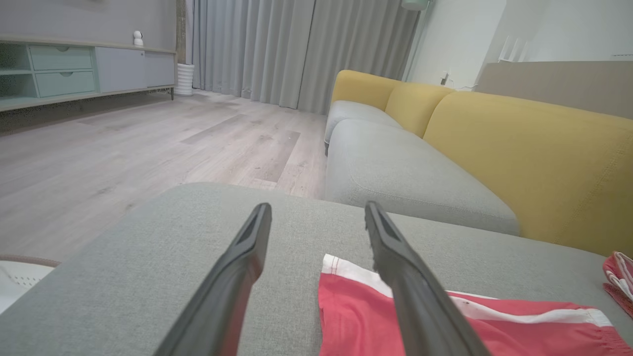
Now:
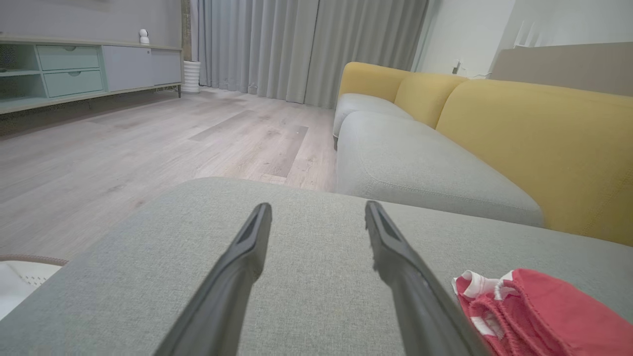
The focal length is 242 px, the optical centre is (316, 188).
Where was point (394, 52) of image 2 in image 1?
[386, 61]
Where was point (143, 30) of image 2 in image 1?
[137, 32]
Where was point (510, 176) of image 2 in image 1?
[490, 185]
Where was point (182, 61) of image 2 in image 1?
[175, 64]
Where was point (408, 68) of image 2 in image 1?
[399, 77]
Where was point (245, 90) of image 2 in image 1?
[239, 94]
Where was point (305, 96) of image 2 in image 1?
[298, 101]
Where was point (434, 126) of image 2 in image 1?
[421, 136]
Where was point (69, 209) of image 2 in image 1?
[58, 210]
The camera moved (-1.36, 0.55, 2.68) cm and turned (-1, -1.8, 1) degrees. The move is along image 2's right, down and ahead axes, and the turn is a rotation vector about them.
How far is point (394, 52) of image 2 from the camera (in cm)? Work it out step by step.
Match in image 1: (386, 61)
Lens distortion: small
With the camera's turn undone = (386, 61) rotated by (1, 1.8, -1) degrees = (393, 53)
Parallax in x = 393 - 394 = -1 px, too small to triangulate
Estimated depth: about 334.9 cm
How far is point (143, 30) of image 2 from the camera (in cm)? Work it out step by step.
Match in image 1: (137, 32)
Lens distortion: too large to triangulate
Estimated depth: about 234.9 cm
